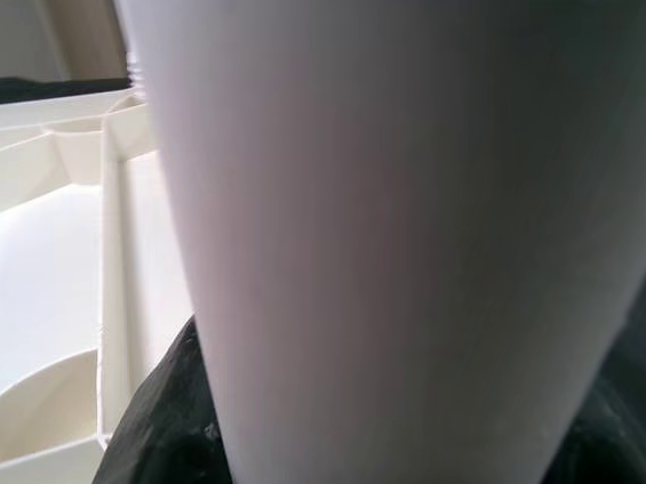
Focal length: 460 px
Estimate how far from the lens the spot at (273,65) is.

It's about 45 mm away.

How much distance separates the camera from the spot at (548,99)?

The depth is 44 mm.

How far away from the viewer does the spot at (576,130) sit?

Roughly 46 mm from the viewpoint.

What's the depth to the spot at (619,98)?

Maybe 45 mm.

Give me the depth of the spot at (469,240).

Roughly 49 mm from the viewpoint.

